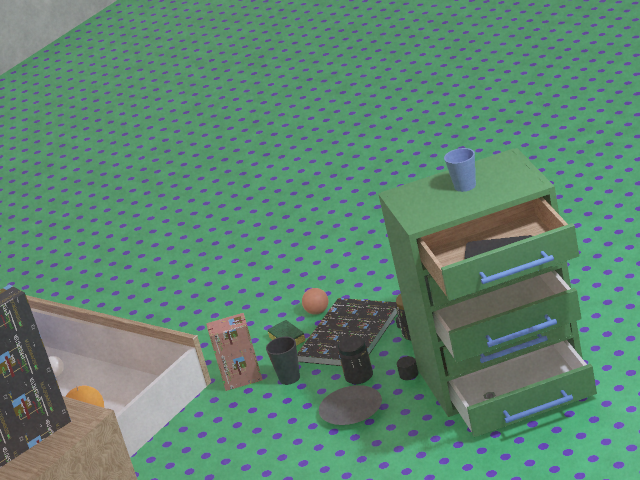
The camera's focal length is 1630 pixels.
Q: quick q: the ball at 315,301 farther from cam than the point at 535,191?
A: Yes
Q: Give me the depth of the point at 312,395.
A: Approx. 380 cm
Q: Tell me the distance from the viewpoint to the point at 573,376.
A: Approx. 351 cm
